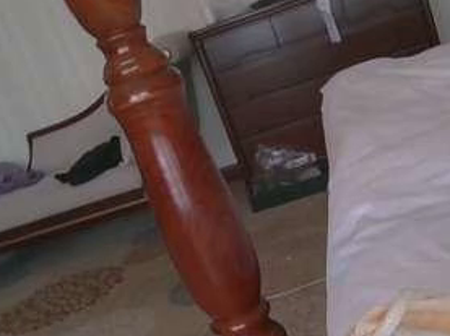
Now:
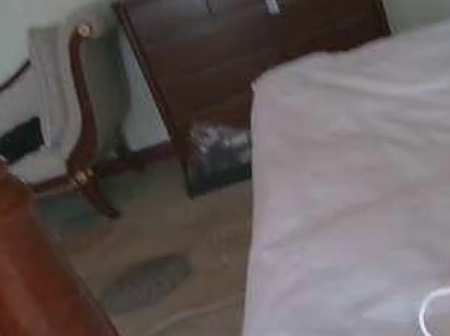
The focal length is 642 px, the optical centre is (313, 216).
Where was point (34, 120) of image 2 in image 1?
[114, 140]
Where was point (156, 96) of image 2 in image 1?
[225, 119]
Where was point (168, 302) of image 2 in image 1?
hidden
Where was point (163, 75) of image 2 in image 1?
[232, 100]
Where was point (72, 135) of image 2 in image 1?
hidden
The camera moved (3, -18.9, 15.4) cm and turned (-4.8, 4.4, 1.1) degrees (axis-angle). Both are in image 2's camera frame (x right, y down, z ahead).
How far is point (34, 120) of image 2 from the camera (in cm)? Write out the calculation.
In image 1: (114, 140)
Lens distortion: small
With the camera's turn undone = (114, 140) rotated by (4.8, -4.4, -1.1) degrees = (53, 86)
Parallax in y = 86 - 120 = -34 px
Pixels from centre = 86 - 216 = -130 px
Depth = (focal length · move down - pixels from centre · move ahead) / parallax = (642 · (-18.9) - (-130) · 15.4) / (-34) = (-12133.8 - (-2002)) / (-34) = -10131.8 / (-34) = 298.0 cm
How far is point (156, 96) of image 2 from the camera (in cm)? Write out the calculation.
In image 1: (225, 119)
Lens distortion: small
With the camera's turn undone = (225, 119) rotated by (4.8, -4.4, -1.1) degrees = (170, 64)
Parallax in y = 64 - 96 = -32 px
Pixels from centre = 64 - 216 = -152 px
Depth = (focal length · move down - pixels from centre · move ahead) / parallax = (642 · (-18.9) - (-152) · 15.4) / (-32) = (-12133.8 - (-2340.8)) / (-32) = -9793 / (-32) = 306.0 cm
